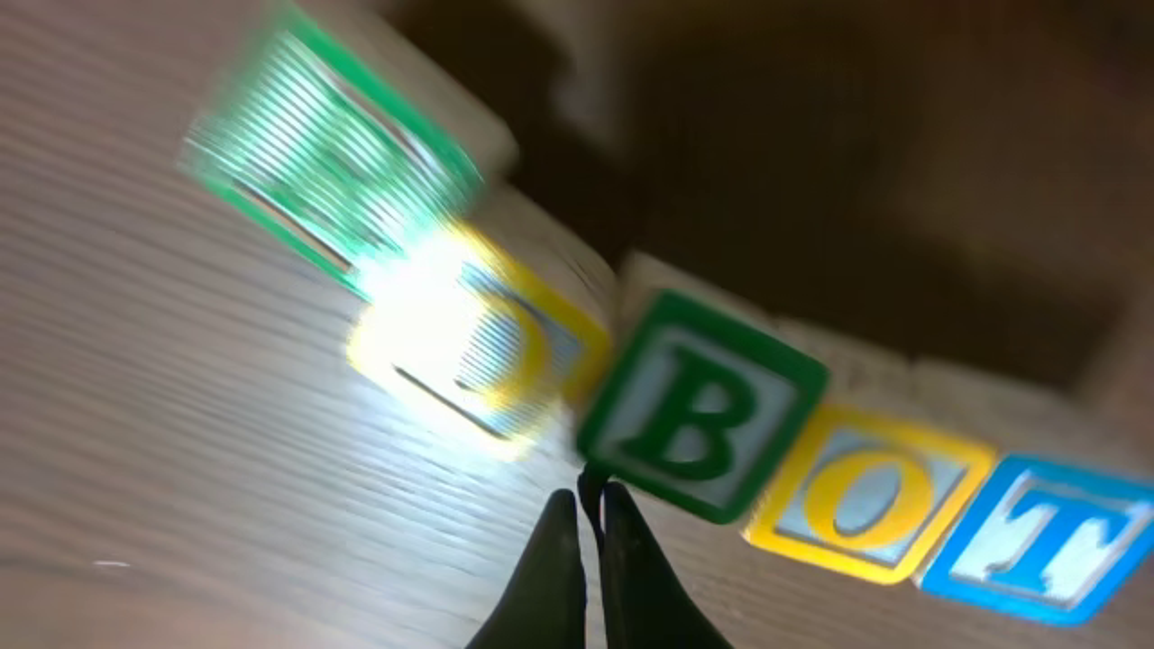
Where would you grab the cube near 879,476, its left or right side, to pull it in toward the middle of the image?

left

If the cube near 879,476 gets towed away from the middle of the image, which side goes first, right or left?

right

